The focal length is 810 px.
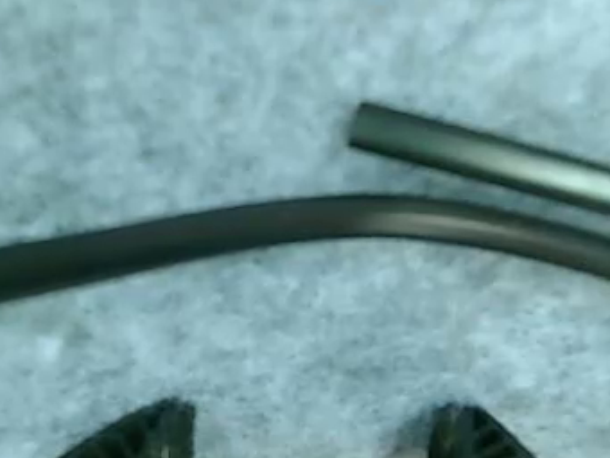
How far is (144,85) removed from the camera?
140 mm

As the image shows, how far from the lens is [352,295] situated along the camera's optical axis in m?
0.159

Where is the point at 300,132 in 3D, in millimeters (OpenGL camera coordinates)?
(-1, 17, -147)

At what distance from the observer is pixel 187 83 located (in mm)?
141

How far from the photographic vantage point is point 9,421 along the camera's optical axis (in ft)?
0.547

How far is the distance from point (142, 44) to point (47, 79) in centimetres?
1.8

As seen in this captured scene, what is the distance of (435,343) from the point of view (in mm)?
167

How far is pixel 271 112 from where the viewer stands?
0.145 m

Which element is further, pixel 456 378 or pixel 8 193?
pixel 456 378

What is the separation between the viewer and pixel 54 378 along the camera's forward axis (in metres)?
0.162

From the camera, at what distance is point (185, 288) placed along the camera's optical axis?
154mm

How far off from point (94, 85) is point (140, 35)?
1.2 cm

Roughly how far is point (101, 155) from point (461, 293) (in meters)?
0.074

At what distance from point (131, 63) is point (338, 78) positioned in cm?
3.6

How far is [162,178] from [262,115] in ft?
0.072

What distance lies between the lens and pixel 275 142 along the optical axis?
148 millimetres

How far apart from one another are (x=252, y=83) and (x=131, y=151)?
2.5cm

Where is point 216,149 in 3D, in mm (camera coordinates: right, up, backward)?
(-16, 14, -147)

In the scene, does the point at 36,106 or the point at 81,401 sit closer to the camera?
the point at 36,106

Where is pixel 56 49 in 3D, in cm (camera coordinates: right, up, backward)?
(-4.2, 3.0, -13.5)
